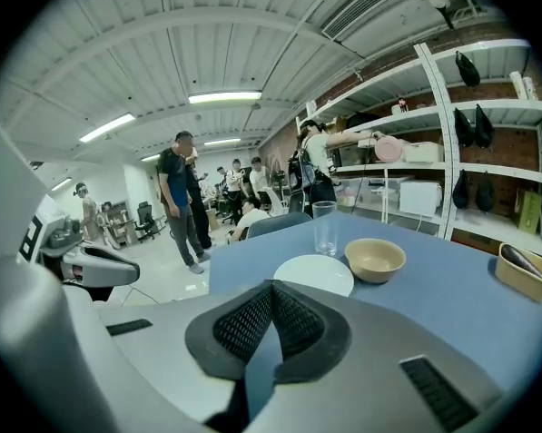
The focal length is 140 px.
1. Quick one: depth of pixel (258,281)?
Around 0.28 metres.
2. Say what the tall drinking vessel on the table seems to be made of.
It seems to be made of clear glass or transparent plastic.
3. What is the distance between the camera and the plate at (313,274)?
Around 0.27 metres.
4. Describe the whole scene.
A gripper reaches over a blue table holding a pale plate, a tan bowl and a clear tumbler. Several people stand or sit in the bright room behind it, and white shelves holding various items line the brick wall on the right.
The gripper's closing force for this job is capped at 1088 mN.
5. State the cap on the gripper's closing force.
The closing force is capped at 1088 mN.
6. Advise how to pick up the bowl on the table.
Grip the rim gently, keeping it level.
